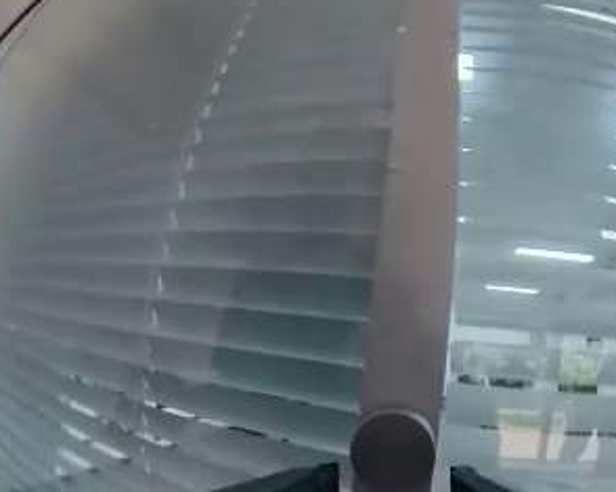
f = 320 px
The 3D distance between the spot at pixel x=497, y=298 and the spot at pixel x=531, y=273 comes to 0.8 in.
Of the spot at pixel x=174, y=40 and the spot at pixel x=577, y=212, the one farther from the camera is the spot at pixel x=174, y=40.
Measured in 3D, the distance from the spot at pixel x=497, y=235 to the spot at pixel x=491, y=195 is 0.9 in.
